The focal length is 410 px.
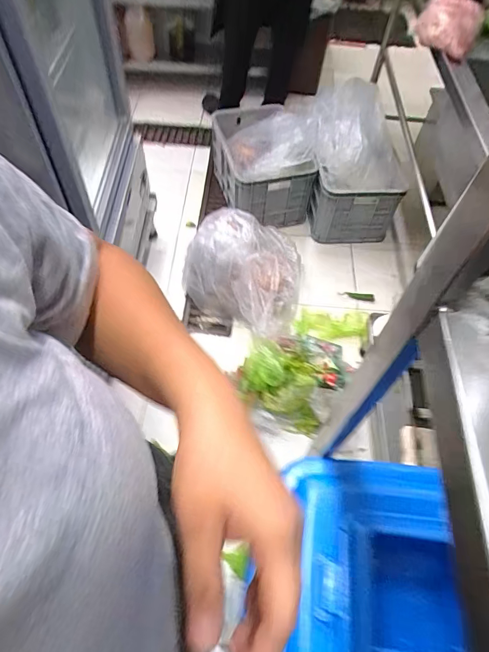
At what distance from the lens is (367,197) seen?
5.708 feet

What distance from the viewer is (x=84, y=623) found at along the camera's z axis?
0.572ft

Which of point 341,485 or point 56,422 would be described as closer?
point 56,422

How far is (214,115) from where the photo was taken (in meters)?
2.064

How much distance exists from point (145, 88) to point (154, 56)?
0.987ft

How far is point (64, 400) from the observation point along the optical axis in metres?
0.183

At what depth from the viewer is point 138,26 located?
2.091m

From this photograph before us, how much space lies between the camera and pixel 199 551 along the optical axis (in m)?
0.210

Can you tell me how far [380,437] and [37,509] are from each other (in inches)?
52.52

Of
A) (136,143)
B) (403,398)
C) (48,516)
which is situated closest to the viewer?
(48,516)

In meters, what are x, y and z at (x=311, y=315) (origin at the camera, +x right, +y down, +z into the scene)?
(0.276, -0.044, 1.701)

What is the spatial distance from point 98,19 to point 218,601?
4.511ft

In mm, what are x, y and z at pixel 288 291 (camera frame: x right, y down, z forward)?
(177, -139, 1671)

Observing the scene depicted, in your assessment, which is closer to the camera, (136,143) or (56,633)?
(56,633)

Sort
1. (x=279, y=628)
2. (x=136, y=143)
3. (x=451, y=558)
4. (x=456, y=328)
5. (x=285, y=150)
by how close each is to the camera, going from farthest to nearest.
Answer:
(x=285, y=150) → (x=136, y=143) → (x=451, y=558) → (x=456, y=328) → (x=279, y=628)

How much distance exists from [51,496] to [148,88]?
2751mm

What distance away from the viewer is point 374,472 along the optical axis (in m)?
0.593

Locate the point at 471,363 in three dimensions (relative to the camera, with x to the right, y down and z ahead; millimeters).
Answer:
(141, 23, 258)

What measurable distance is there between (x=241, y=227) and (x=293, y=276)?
0.290 meters

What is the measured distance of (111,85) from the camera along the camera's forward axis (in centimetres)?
129.0

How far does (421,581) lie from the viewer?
509 millimetres

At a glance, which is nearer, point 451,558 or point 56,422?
point 56,422

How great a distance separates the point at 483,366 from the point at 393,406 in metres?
1.124
